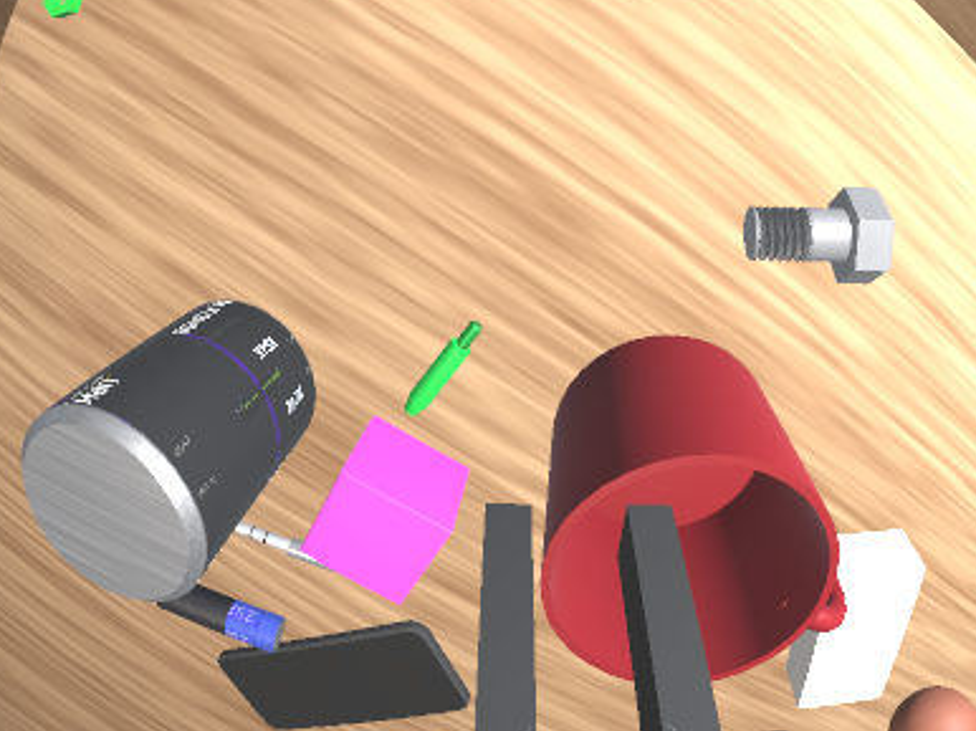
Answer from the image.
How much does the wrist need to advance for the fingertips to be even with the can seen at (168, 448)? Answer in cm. 2.6
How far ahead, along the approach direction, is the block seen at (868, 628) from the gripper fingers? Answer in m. 0.053
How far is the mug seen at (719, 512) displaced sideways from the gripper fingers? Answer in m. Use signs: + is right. 0.072
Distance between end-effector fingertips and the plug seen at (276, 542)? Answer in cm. 20.5
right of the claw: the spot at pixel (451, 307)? no
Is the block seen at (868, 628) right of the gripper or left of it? right
